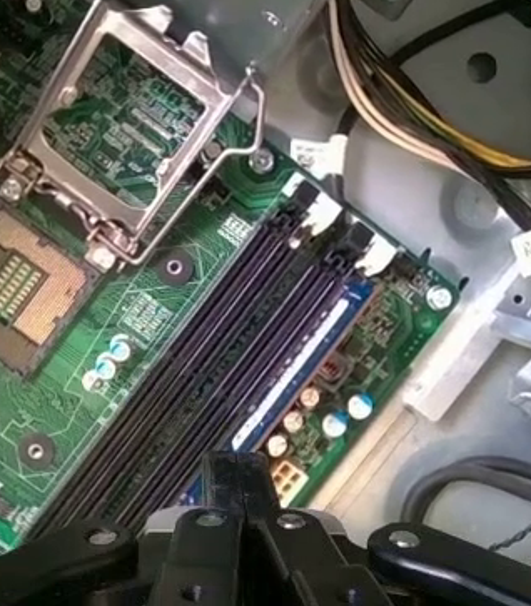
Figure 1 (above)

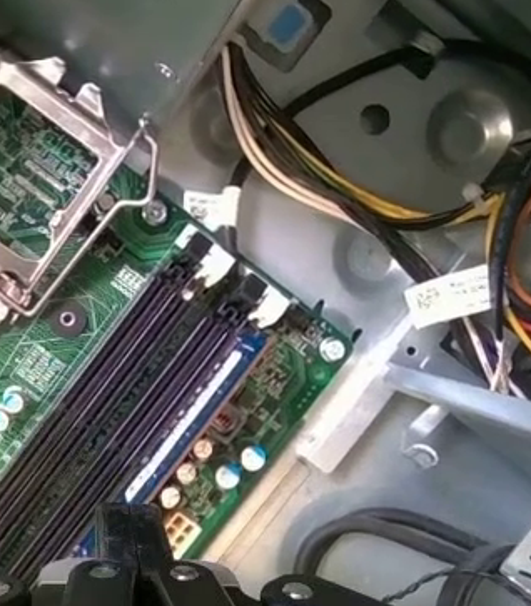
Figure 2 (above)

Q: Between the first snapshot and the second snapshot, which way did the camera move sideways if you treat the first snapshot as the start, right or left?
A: Right.
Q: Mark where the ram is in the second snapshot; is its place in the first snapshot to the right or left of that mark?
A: Right.
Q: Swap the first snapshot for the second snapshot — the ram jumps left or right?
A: Left.
